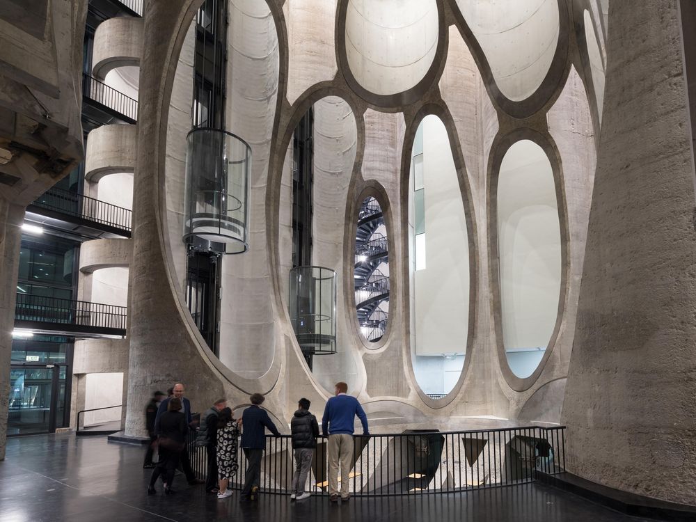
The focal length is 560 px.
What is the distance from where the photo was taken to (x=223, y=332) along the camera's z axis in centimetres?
2088

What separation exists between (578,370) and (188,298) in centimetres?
1537

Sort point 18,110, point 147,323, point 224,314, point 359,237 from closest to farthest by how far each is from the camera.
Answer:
point 18,110, point 147,323, point 224,314, point 359,237

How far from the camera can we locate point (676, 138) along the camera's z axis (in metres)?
7.04

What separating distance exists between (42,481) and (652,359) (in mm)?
9679

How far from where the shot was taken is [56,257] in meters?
21.9

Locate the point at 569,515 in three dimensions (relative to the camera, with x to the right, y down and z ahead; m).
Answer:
(2.71, 3.11, 6.91)

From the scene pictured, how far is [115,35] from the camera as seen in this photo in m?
21.0

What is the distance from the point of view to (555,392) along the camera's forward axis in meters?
17.7

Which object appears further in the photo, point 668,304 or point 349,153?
point 349,153

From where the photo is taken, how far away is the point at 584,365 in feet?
27.2

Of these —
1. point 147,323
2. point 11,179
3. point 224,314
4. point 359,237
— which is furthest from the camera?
point 359,237

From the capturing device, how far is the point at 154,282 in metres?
15.0

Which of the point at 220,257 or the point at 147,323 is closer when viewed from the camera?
the point at 147,323

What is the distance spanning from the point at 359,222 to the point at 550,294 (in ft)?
67.7

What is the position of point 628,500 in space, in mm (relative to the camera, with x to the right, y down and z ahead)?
(3373, 2878, 6797)

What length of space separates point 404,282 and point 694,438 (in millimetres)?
17146

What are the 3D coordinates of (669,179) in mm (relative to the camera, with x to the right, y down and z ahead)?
(4029, -1026, 7082)

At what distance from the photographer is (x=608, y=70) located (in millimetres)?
8164

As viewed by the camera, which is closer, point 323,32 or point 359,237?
point 323,32

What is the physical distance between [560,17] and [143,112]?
40.5 feet

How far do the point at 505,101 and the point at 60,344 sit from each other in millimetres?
18454

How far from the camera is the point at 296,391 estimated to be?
19094 millimetres
